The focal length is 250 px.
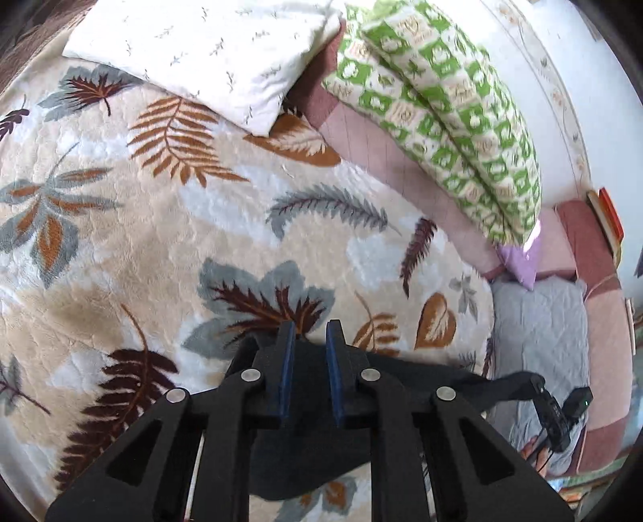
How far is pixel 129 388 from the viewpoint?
0.137 m

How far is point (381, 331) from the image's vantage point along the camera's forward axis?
315mm

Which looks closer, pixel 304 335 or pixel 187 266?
pixel 187 266

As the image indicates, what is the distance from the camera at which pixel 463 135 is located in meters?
0.253

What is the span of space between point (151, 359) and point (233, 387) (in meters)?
0.137

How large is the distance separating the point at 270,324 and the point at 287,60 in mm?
311

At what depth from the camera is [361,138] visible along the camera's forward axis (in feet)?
1.255

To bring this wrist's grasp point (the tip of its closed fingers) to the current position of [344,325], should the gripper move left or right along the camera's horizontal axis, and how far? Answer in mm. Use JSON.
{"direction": "right", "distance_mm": 41}

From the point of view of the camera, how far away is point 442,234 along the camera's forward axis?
502 millimetres

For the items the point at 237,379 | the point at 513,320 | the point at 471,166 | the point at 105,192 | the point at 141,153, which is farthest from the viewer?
the point at 513,320

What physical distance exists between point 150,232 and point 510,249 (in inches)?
28.49

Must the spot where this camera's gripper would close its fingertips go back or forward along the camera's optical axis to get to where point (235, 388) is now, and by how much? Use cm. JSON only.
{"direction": "back", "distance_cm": 5.9}

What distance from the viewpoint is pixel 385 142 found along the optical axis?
0.376 m

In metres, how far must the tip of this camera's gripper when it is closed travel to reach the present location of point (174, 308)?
0.126

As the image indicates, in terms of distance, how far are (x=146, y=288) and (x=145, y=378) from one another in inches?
2.93

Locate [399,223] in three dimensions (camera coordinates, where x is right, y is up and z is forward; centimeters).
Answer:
(16.6, 7.4, 43.3)

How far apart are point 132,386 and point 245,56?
1.159ft

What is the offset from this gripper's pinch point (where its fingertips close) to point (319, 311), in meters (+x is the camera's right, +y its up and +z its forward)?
(0.011, -0.018, 0.140)

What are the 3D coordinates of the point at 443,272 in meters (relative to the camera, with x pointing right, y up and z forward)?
(0.288, -0.018, 0.477)

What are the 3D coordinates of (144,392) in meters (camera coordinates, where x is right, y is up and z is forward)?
(-0.129, -0.101, 0.143)

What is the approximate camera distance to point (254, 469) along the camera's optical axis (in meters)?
0.151

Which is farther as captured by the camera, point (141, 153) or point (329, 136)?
point (329, 136)

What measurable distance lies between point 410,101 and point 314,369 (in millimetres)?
351

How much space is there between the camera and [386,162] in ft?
1.341

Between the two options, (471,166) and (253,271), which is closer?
(253,271)

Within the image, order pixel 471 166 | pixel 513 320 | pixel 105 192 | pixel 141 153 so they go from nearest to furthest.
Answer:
1. pixel 105 192
2. pixel 141 153
3. pixel 471 166
4. pixel 513 320

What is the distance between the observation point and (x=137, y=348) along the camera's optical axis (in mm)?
153
